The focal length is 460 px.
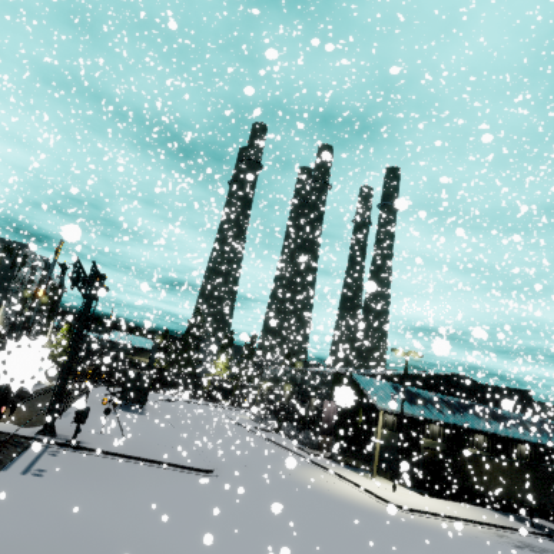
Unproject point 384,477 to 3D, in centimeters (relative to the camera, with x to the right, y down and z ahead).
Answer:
(953, 1800, 4480)

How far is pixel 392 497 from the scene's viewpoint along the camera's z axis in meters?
32.6

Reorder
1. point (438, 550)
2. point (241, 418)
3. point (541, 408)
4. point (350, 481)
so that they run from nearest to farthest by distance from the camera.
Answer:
1. point (438, 550)
2. point (350, 481)
3. point (541, 408)
4. point (241, 418)

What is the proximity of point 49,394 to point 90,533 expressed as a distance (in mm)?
34288

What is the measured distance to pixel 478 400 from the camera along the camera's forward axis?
4931 cm

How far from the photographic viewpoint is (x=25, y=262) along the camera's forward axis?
60470mm

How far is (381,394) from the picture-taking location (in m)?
38.8

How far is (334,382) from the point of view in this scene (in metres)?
48.2

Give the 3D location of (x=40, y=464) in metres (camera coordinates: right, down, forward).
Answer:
(-10.54, 8.21, 20.52)

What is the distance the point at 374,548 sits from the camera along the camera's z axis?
20488 mm

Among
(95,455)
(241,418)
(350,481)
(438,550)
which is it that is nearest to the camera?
(438,550)

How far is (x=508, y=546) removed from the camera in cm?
2761

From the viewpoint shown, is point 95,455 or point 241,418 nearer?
point 95,455

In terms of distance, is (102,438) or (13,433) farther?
(102,438)

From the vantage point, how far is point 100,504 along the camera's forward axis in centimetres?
1729

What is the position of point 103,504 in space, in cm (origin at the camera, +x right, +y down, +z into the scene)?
(-645, 827, 1736)

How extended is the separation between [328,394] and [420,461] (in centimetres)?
1013

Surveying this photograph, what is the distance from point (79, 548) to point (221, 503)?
9287 millimetres

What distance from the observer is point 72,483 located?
18981 millimetres

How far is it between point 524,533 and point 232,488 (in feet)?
59.7

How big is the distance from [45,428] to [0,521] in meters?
13.0

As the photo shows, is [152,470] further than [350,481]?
No

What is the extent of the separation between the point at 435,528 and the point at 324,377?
24.1 metres
